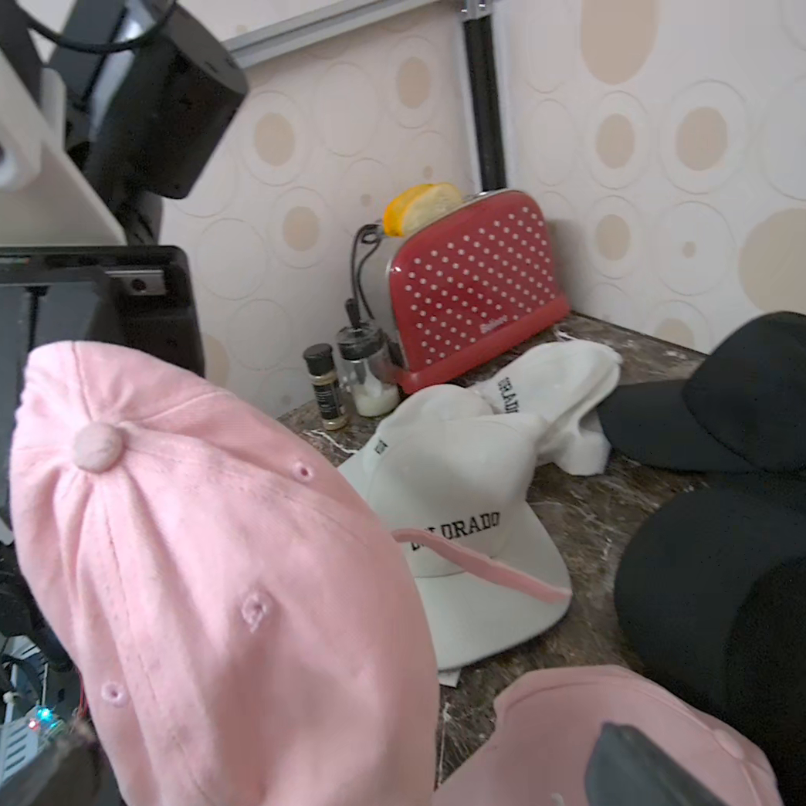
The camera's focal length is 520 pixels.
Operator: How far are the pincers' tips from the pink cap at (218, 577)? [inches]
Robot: 2.6in
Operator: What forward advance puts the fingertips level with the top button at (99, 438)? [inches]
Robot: 3.0in
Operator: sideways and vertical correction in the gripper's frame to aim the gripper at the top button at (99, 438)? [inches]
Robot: 2.9in left / 1.0in up
